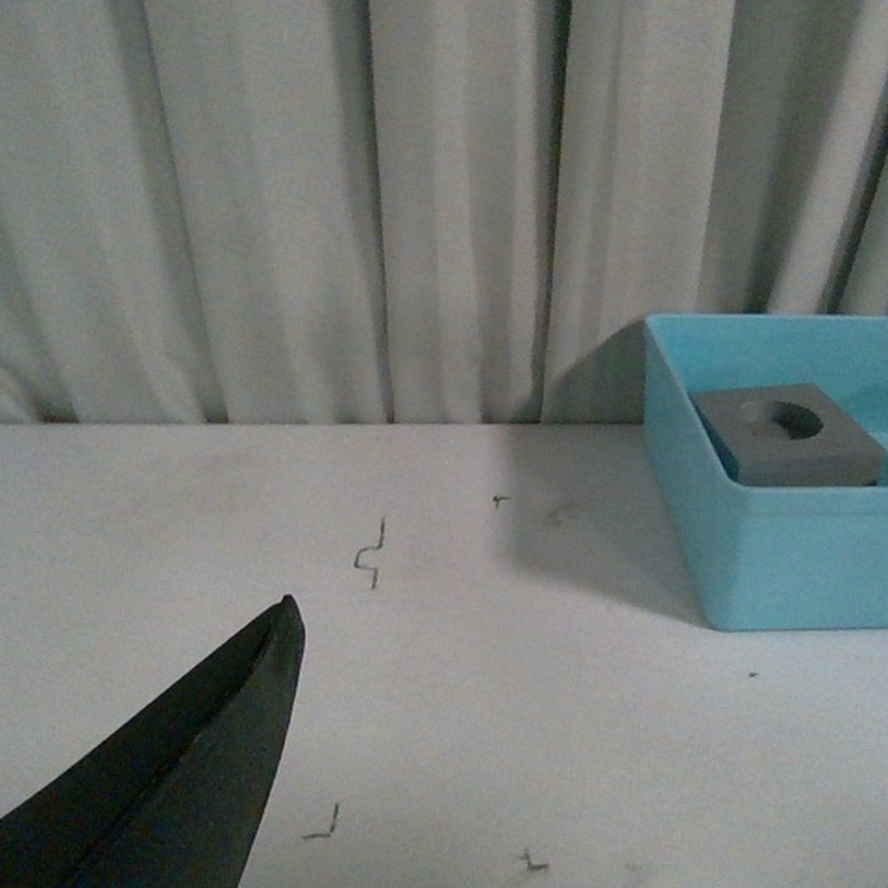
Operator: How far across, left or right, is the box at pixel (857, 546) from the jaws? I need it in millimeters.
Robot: right 165
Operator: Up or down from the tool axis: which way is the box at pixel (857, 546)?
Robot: down
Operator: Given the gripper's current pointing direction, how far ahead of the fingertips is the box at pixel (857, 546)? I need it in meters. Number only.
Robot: 0.227
